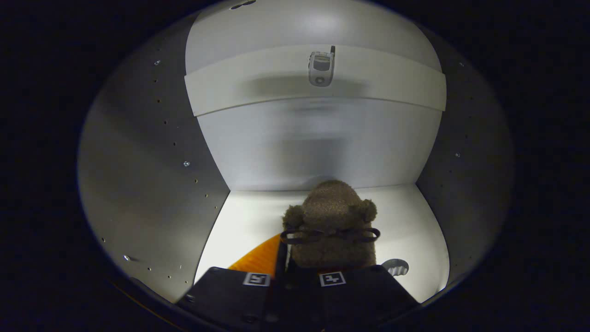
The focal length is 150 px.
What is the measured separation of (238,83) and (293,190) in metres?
0.183

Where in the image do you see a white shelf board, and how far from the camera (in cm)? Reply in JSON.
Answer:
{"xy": [258, 90], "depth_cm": 13.1}

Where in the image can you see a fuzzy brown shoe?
(331,216)

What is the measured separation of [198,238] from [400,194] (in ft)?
0.983

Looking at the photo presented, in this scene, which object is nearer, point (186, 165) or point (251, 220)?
point (186, 165)

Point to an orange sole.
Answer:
[259,256]

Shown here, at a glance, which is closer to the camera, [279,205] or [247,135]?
[247,135]

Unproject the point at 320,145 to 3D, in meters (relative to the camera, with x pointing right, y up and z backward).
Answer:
(0.026, 0.036, -0.175)

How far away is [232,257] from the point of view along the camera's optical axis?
14.1cm

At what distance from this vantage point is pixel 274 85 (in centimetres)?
12.8

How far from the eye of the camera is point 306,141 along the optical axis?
0.564 feet

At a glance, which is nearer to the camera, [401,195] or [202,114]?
[202,114]

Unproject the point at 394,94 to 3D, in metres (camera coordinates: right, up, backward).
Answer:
(0.106, 0.099, -0.120)

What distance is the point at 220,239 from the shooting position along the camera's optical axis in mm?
163

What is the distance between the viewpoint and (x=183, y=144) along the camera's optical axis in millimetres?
139

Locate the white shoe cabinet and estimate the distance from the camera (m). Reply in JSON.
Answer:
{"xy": [317, 147], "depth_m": 0.177}

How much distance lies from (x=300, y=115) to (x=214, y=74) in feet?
0.382

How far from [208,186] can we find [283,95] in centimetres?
16.8

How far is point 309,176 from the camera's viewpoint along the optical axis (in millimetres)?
211

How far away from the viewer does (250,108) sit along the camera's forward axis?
0.478 ft

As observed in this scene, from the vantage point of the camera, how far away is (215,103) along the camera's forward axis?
140mm
